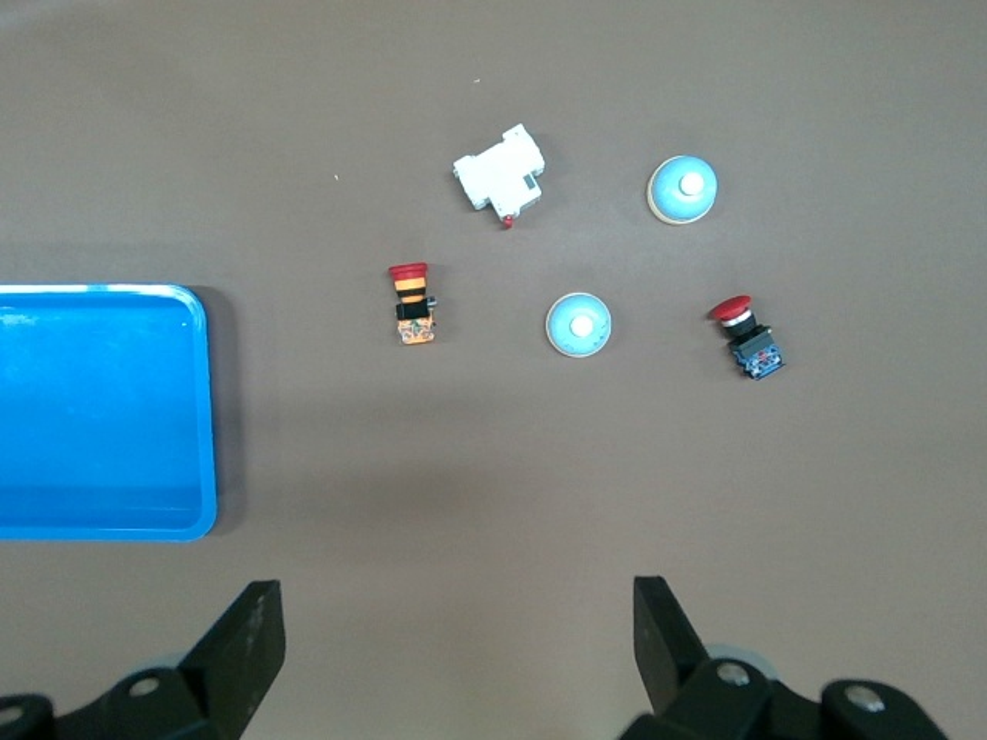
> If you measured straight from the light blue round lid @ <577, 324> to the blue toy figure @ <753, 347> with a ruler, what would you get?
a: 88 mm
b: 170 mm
b
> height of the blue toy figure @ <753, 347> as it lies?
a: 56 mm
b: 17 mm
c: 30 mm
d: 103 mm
c
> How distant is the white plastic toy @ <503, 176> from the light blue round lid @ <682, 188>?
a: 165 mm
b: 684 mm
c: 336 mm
a
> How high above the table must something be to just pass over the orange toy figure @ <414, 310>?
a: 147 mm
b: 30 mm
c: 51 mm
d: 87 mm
b
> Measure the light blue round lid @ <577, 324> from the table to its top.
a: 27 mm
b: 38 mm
b
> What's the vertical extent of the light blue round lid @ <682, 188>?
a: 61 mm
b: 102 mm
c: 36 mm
c
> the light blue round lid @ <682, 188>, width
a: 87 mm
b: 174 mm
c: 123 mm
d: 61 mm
d
